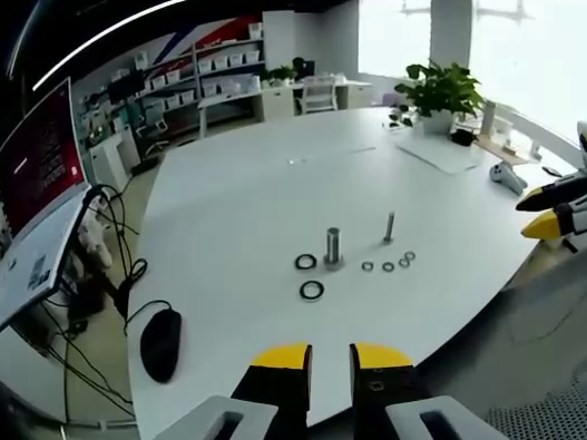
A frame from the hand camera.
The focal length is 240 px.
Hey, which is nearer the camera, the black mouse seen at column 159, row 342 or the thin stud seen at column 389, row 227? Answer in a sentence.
Comparing the black mouse seen at column 159, row 342 and the thin stud seen at column 389, row 227, the smaller distance from the camera belongs to the black mouse.
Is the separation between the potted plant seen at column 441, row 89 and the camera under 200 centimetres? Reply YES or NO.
YES
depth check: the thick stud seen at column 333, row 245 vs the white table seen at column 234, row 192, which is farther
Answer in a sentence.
Of the thick stud seen at column 333, row 245 and the white table seen at column 234, row 192, the more remote from the camera is the white table.
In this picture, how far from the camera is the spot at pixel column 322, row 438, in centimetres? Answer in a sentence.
The spot at pixel column 322, row 438 is at a depth of 17.2 centimetres.
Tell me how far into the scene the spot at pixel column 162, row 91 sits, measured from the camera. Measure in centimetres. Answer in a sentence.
The distance between the lens and the spot at pixel column 162, row 91 is 425.2 centimetres.
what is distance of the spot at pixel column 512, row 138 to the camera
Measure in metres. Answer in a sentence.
The spot at pixel column 512, row 138 has a depth from the camera of 0.965 metres.
